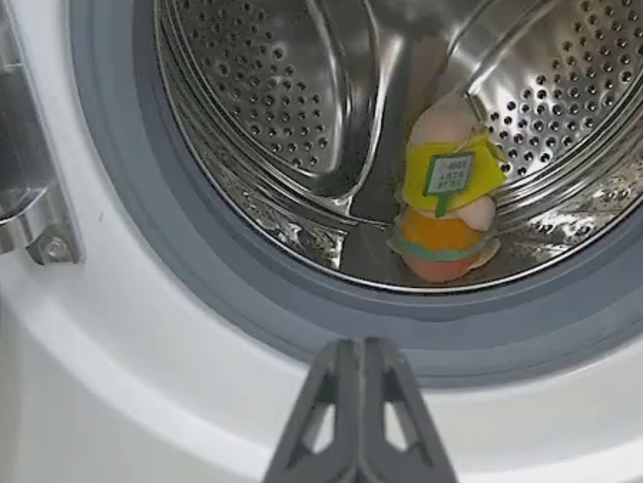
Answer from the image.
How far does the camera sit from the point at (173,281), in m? 0.389 meters
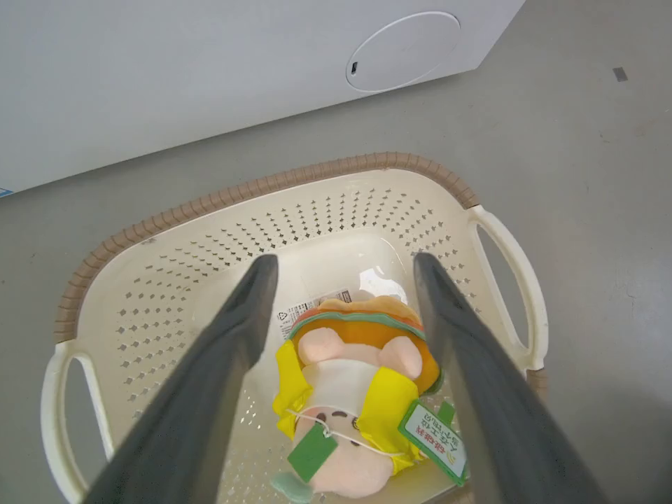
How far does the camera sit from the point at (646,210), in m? 0.407 meters
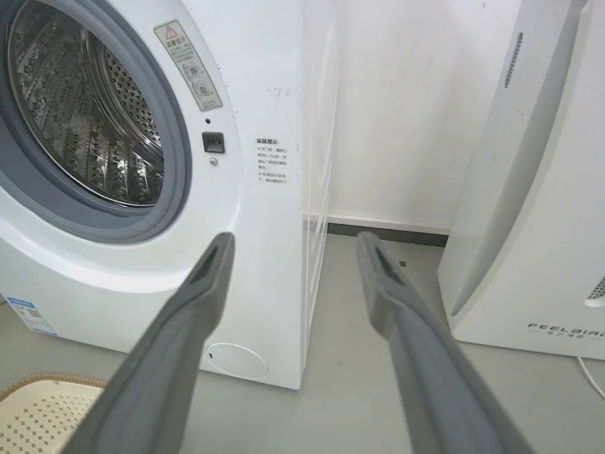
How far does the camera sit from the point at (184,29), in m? 0.269 meters
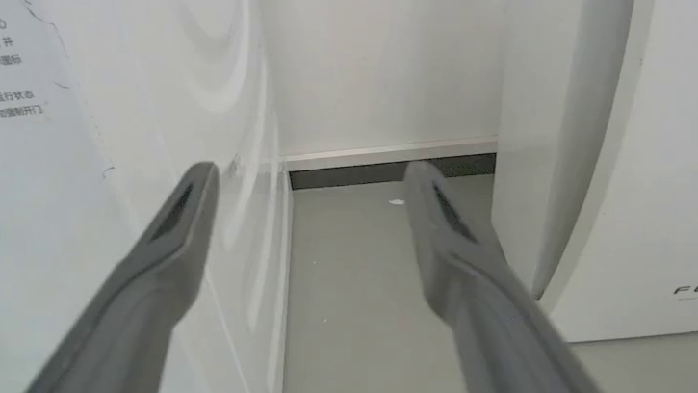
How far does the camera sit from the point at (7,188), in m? 0.189 meters
